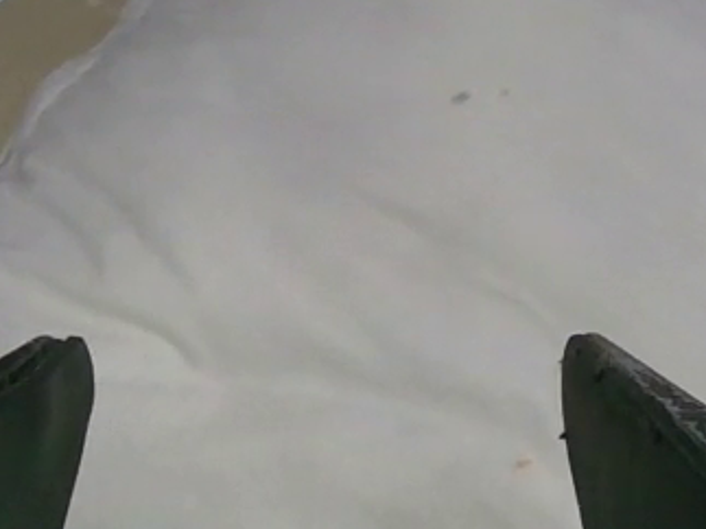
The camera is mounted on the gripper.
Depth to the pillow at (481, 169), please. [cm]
approx. 30 cm

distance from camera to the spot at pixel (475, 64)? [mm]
approx. 306 mm

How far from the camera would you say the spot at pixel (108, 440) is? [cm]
approx. 27 cm

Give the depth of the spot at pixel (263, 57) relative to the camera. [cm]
approx. 30 cm

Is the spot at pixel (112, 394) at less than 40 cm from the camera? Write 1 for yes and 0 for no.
1

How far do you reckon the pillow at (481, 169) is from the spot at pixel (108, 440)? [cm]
approx. 14 cm

